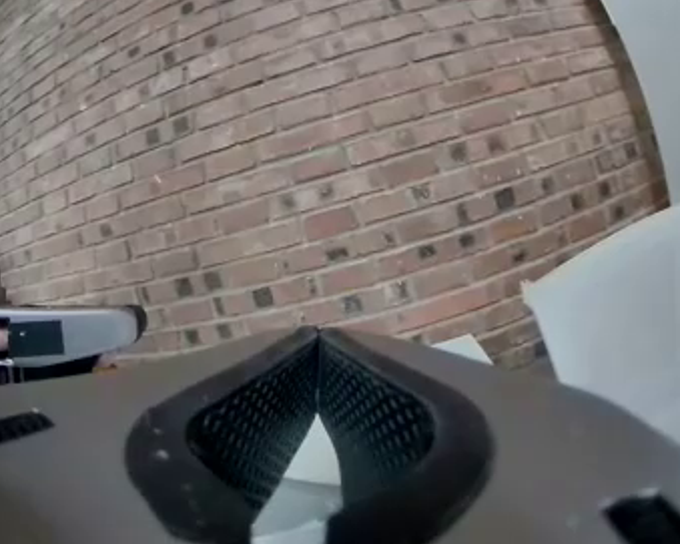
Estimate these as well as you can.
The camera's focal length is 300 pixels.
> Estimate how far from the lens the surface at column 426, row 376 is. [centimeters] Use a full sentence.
Looking through the camera, the surface at column 426, row 376 is about 7.8 centimeters away.
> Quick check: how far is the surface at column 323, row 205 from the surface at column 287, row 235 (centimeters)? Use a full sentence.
The real-world distance between the surface at column 323, row 205 and the surface at column 287, row 235 is approximately 9.6 centimeters.
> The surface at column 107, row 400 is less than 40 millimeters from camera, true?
No
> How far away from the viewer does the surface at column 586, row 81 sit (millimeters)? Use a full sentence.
From the lens, the surface at column 586, row 81 is about 499 millimeters away.
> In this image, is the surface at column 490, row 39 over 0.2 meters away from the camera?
Yes
